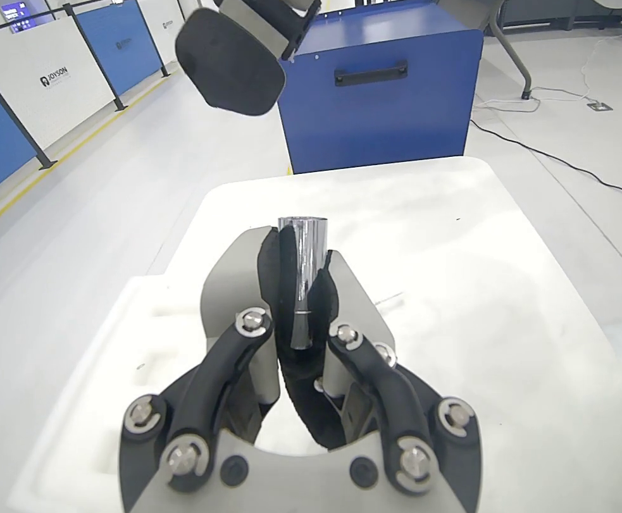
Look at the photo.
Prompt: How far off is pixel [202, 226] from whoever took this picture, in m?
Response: 0.598

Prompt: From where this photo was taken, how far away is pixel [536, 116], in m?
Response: 1.937

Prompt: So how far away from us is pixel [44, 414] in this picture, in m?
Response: 0.986

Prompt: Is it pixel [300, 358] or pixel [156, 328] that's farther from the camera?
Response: pixel [156, 328]

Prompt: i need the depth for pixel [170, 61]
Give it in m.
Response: 4.695

